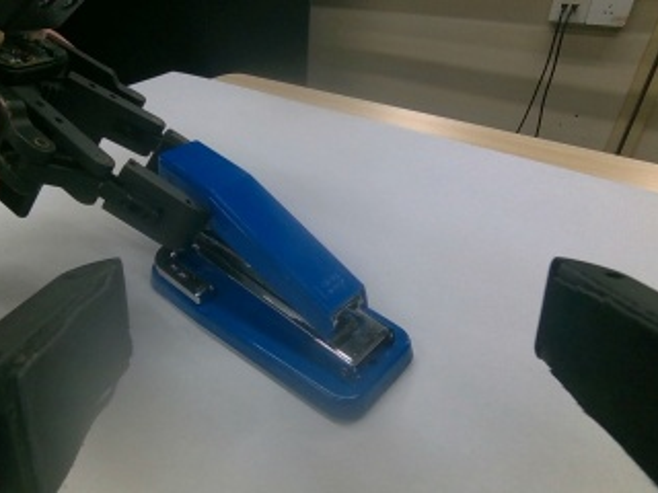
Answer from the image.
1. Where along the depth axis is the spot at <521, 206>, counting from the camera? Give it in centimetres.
Roughly 29.4 centimetres from the viewpoint.
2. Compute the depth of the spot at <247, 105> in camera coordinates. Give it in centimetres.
About 45.2 centimetres.
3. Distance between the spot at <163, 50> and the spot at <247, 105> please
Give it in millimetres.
Around 556 millimetres, point to point.
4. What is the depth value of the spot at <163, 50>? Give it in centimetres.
Somewhere near 87.7 centimetres.
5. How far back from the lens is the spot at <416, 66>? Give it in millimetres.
Its depth is about 1447 millimetres.
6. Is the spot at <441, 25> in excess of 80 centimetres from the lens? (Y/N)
Y.
